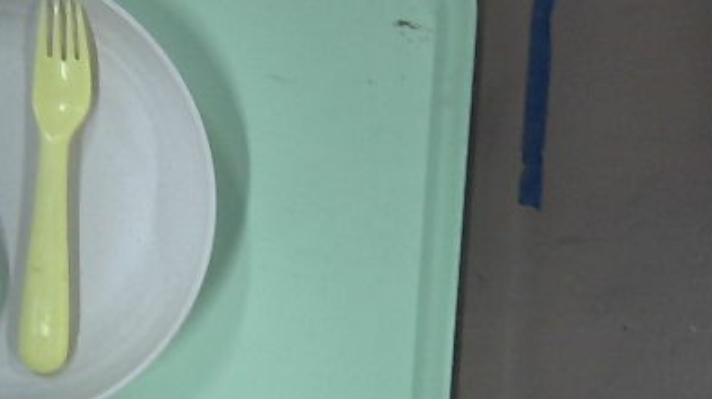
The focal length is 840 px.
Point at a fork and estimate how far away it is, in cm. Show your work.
Position in the image: (60, 89)
Edges: (41, 373), (70, 0)
Size in the image = sqrt((70 - 41)^2 + (373 - 0)^2) = 374 px
Actual size ≈ 16.3 cm
Depth = focal length * actual size / size in the image = 840 * 16.3 / 374 = 36.6 cm
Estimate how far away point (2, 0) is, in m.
0.36
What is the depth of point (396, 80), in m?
0.37
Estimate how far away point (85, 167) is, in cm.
37.3
